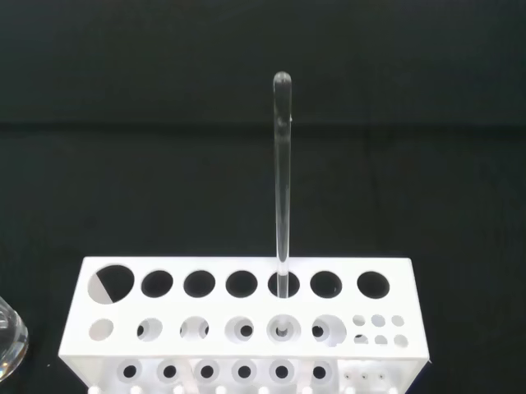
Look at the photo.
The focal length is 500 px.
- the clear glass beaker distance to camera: 15.2 in
